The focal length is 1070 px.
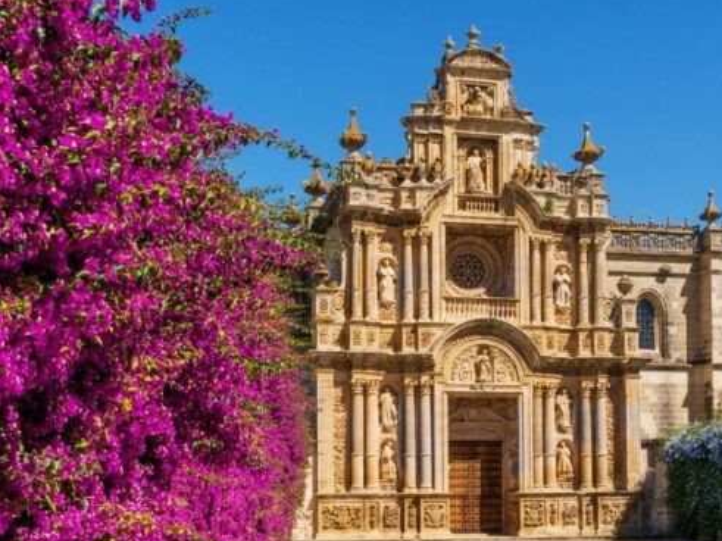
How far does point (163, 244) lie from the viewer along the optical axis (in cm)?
561

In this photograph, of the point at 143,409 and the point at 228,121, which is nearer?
the point at 143,409

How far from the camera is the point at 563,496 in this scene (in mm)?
29223

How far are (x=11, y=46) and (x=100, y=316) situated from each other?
3.59ft

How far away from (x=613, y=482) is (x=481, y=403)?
4398mm

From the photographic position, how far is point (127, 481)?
5.81 metres

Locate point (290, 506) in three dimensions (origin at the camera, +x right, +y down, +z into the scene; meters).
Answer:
(-1.55, 5.23, 23.64)

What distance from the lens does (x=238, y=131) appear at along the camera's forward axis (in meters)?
8.16

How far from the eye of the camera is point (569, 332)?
30560mm

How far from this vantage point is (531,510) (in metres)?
29.0

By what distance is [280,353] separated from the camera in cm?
1247

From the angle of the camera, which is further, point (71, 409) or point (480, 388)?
point (480, 388)

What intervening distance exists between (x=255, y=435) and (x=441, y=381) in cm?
2053

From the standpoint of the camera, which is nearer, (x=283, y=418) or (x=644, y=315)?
(x=283, y=418)

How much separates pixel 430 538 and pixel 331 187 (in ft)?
38.2

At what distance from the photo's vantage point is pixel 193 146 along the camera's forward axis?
6660 millimetres

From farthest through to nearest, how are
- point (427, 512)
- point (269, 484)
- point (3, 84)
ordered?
point (427, 512), point (269, 484), point (3, 84)

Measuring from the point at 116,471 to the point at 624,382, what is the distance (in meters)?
26.3

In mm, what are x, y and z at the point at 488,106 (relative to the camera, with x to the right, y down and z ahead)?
(3746, -4767, 31353)

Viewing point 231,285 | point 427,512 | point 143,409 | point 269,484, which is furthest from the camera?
point 427,512

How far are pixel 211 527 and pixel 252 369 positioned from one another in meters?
1.84

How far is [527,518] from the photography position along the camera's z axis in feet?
94.9

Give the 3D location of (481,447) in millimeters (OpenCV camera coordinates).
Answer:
(3448, 5062, 30268)
